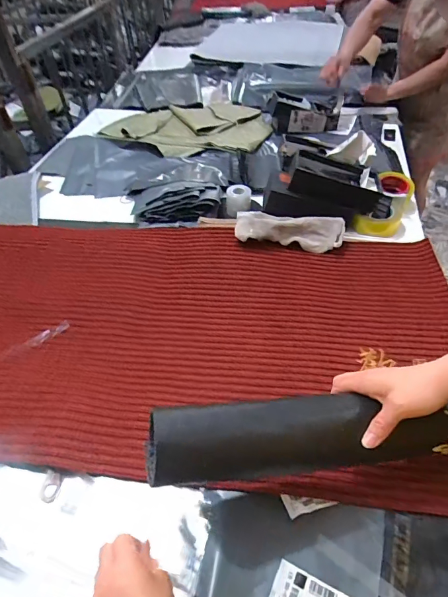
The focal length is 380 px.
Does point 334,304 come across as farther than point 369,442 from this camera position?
Yes

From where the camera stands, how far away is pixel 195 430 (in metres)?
0.388

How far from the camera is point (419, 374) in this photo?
41.9 cm

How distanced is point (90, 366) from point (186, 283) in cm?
27.2

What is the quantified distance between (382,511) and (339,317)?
365 mm

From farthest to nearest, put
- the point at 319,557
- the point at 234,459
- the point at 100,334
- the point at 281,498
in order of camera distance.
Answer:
the point at 100,334
the point at 281,498
the point at 319,557
the point at 234,459

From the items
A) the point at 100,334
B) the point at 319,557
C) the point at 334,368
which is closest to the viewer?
the point at 319,557

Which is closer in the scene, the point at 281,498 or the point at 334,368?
the point at 281,498

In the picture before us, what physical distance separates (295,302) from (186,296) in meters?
0.235

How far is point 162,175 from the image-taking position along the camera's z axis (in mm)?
1158

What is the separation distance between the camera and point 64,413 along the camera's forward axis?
613 mm

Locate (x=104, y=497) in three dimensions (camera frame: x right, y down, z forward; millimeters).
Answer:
(-172, 286, 541)

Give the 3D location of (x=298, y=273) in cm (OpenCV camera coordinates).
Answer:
(17.0, -5.8, 86.2)

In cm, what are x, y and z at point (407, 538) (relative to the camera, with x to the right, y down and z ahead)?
(24.2, 31.7, 49.6)

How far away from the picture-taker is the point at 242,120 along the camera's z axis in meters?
1.480

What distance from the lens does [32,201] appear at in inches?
43.54

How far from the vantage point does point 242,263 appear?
2.858 ft

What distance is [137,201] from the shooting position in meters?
1.105

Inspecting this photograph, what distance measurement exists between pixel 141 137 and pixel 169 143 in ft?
0.464

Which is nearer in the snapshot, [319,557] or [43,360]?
[319,557]

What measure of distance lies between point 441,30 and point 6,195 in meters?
1.525

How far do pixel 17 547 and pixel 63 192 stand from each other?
997 mm

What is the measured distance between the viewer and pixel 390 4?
141.1 centimetres
